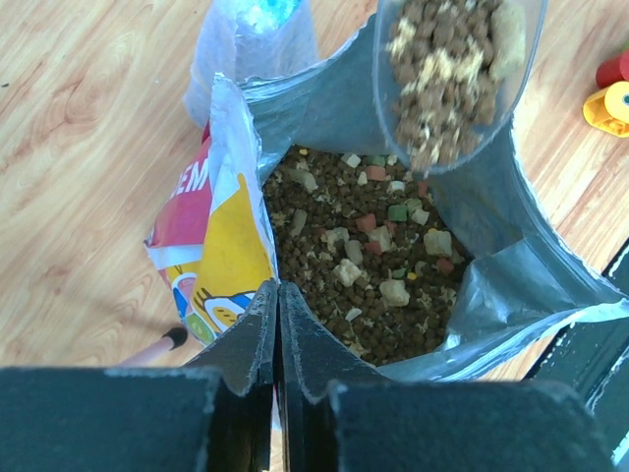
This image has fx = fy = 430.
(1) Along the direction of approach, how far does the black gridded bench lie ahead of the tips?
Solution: I can't see the black gridded bench here.
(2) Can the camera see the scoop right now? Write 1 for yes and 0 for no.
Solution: 1
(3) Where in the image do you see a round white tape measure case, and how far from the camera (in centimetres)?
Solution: I can't answer that: there isn't a round white tape measure case in the photo.
